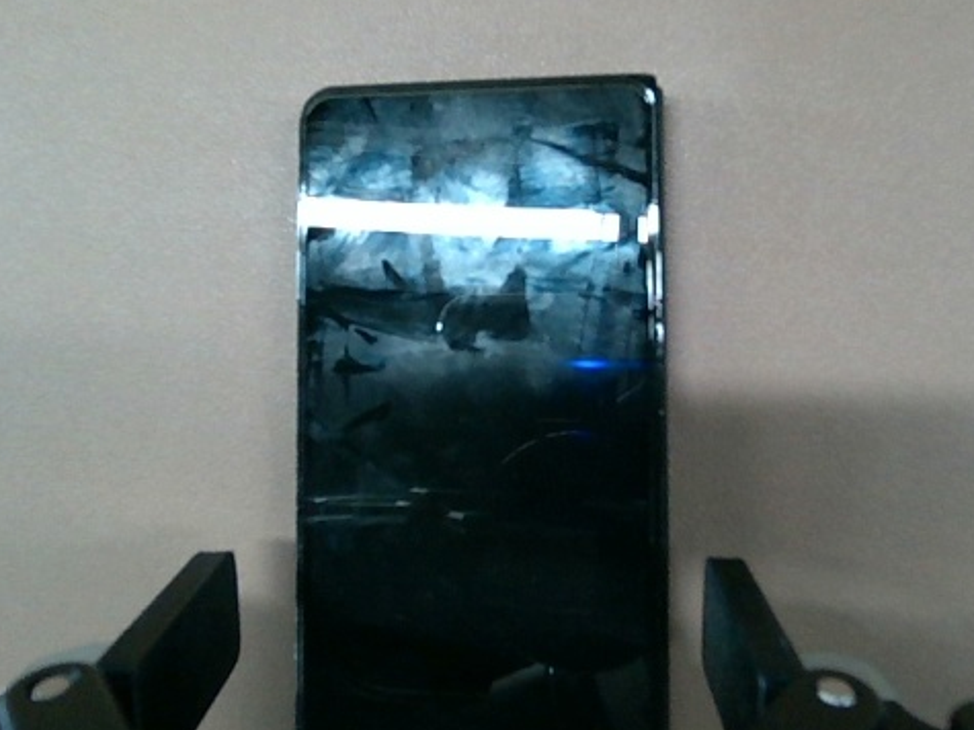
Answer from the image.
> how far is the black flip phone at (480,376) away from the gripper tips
4.4cm, roughly.
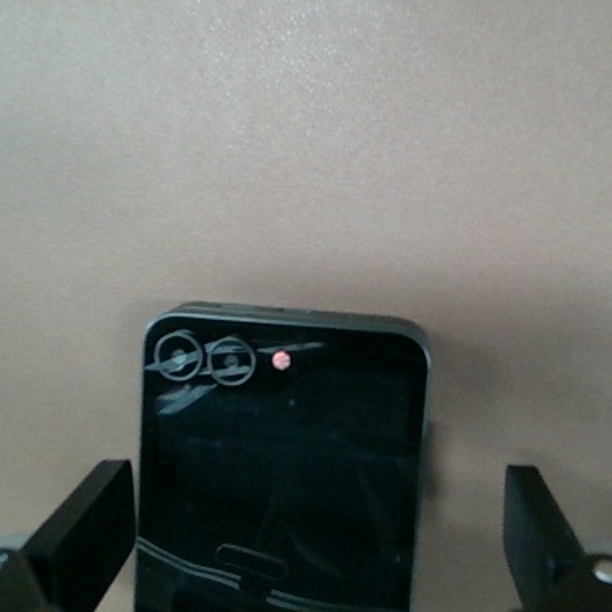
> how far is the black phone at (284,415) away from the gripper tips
2.4cm, roughly.
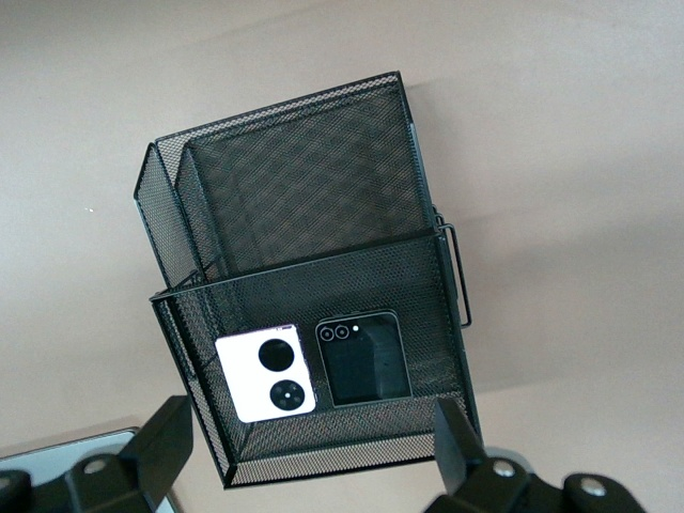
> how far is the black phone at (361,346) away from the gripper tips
19.0cm, roughly.
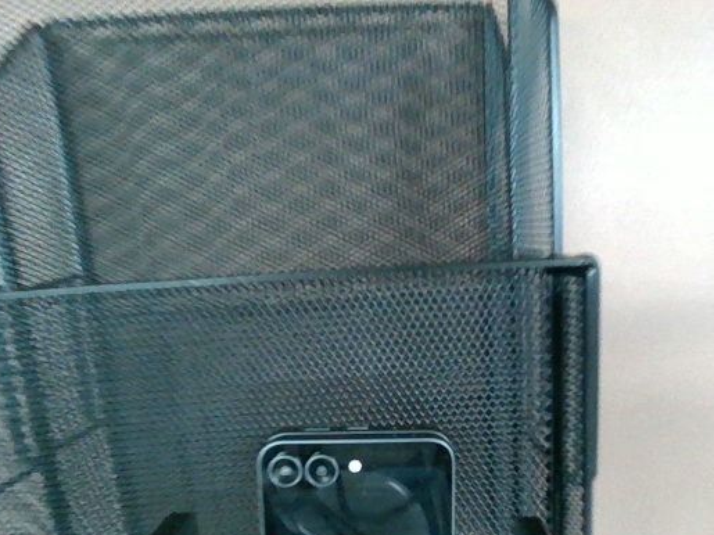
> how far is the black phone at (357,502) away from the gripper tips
3.1cm, roughly.
